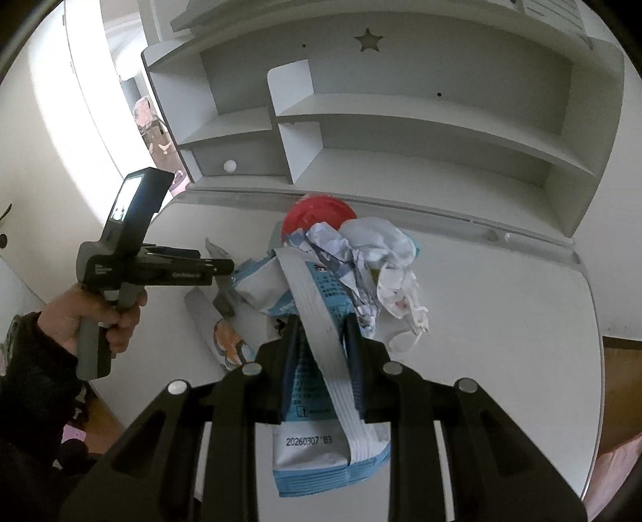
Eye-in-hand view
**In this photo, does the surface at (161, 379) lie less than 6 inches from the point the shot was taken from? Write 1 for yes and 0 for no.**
0

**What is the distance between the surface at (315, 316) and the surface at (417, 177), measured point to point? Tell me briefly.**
Roughly 13.1 inches in a straight line.

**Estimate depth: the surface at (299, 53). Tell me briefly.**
12.4 inches from the camera.

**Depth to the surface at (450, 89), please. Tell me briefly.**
It's 11.1 inches away.

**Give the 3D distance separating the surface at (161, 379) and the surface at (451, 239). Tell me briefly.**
Around 14.9 inches.

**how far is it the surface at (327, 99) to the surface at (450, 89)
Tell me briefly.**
approx 8.0 inches

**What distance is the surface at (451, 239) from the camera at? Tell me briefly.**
Looks like 10.8 inches.

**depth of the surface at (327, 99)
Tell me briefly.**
12.8 inches or so.

